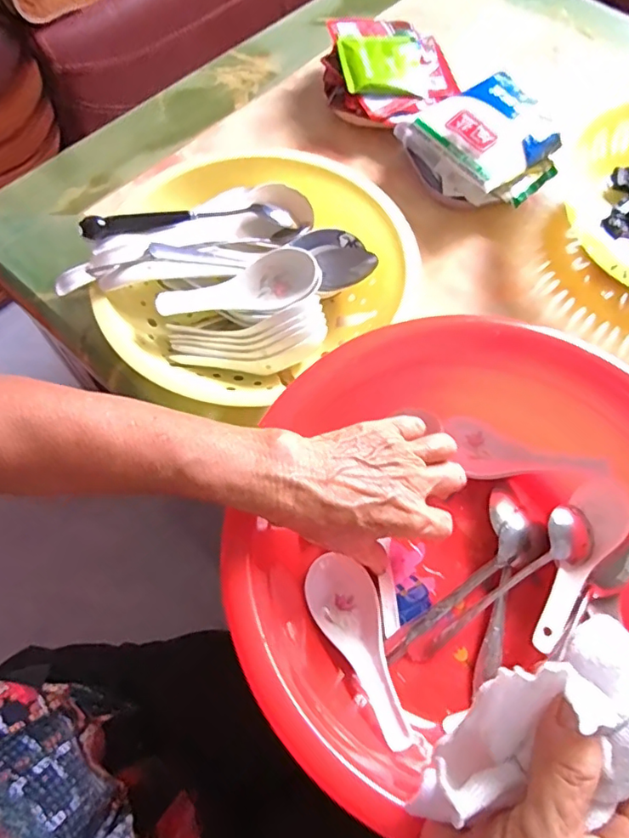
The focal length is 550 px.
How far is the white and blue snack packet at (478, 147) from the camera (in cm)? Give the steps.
Edges: (428, 186), (546, 115)
Real size parallel to the image plane ≈ 13.7 cm
Size in pixels = sqrt((546 - 428)^2 + (186 - 115)^2) = 138 px
Distance from the camera = focal length * real size / size in pixels = 550 * 13.7 / 138 = 54.6 cm
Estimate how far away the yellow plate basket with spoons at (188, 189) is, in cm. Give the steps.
Edges: (88, 288), (419, 288)
Real size parallel to the image plane ≈ 28.2 cm
Size in pixels = 419 - 88 = 331 px
Distance from the camera = focal length * real size / size in pixels = 550 * 28.2 / 331 = 46.9 cm
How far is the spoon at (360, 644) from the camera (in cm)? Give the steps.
Edges: (319, 557), (412, 745)
Real size parallel to the image plane ≈ 13.6 cm
Size in pixels = sqrt((412 - 319)^2 + (745 - 557)^2) = 210 px
Distance from the camera = focal length * real size / size in pixels = 550 * 13.6 / 210 = 35.6 cm
